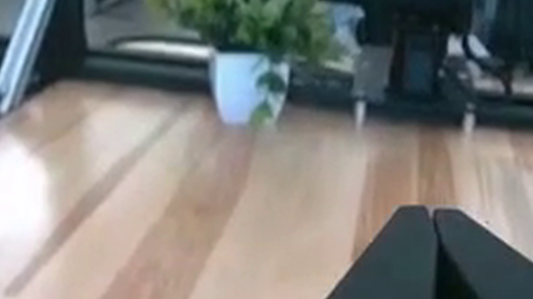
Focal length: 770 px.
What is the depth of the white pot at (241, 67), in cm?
70.3
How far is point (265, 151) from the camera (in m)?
0.653
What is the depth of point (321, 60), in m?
0.727
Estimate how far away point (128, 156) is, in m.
0.614
